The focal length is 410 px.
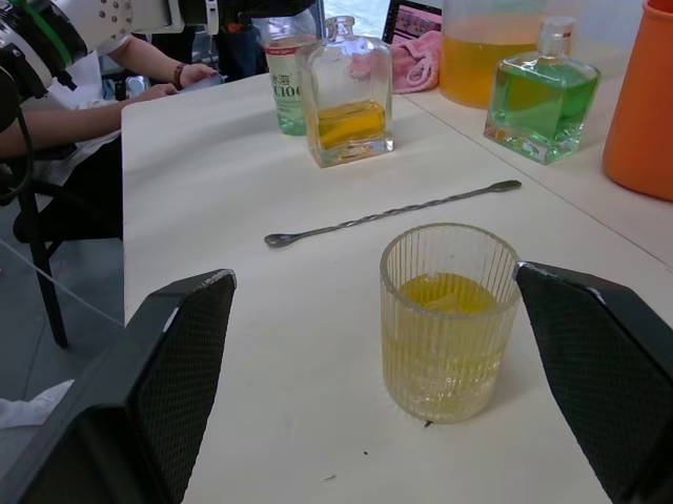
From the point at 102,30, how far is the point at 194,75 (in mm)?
752

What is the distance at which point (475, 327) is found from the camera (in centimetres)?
18.7

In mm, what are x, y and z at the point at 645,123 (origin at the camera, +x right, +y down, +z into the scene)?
(268, -108, 350)

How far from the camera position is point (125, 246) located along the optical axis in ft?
1.260

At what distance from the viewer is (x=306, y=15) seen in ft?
1.501

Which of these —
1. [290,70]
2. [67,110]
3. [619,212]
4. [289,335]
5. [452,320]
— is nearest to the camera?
[452,320]

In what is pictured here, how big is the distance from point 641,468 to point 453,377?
0.149 metres

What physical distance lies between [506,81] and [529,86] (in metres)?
0.029

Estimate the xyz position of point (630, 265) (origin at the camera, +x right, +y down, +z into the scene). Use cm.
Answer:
(22.3, 1.2, 30.7)

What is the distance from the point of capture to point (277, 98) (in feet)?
1.649

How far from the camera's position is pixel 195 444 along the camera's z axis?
7.6 cm

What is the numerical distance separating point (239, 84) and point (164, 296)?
2.235 ft

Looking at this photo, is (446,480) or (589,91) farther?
(589,91)

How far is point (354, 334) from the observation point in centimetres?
28.0

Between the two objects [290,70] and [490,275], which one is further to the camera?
[290,70]

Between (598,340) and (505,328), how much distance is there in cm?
13.3

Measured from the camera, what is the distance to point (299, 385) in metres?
0.254

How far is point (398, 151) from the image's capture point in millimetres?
479

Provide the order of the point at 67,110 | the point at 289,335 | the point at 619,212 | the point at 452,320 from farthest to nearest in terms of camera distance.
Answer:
the point at 67,110 > the point at 619,212 > the point at 289,335 > the point at 452,320

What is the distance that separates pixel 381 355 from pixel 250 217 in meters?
0.198

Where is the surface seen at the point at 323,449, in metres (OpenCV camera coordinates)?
(-0.006, 0.109, 0.223)

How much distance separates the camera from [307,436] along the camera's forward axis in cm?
22.9
